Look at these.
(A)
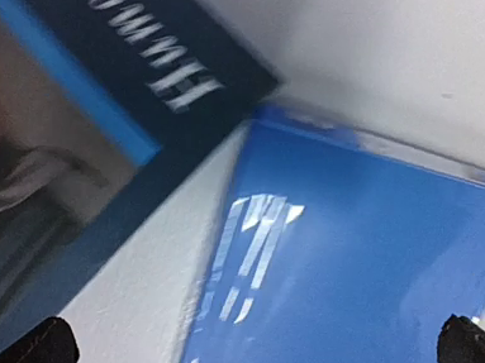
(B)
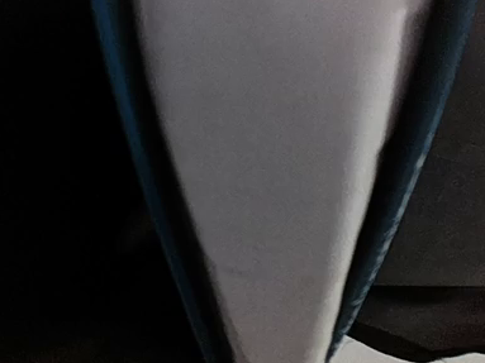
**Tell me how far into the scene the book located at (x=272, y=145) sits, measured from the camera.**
5.7 centimetres

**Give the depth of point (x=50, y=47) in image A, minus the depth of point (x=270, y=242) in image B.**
9.6 centimetres

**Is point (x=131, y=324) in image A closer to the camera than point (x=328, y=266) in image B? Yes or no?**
no

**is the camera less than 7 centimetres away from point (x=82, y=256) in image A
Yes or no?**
no

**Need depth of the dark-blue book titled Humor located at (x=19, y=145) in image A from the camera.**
16.1 centimetres

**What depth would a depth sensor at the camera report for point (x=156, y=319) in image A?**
22.2 centimetres

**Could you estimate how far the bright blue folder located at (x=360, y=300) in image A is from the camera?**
21.3 centimetres

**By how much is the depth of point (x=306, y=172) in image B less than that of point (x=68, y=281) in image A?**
11.9 centimetres

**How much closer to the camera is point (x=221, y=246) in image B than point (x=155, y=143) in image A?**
10.4 centimetres

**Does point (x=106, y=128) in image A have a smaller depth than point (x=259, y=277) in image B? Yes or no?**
no

